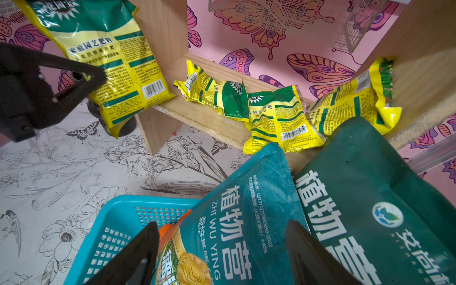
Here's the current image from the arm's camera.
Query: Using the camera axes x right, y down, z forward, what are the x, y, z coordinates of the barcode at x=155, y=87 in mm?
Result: (-106, -76, 250)
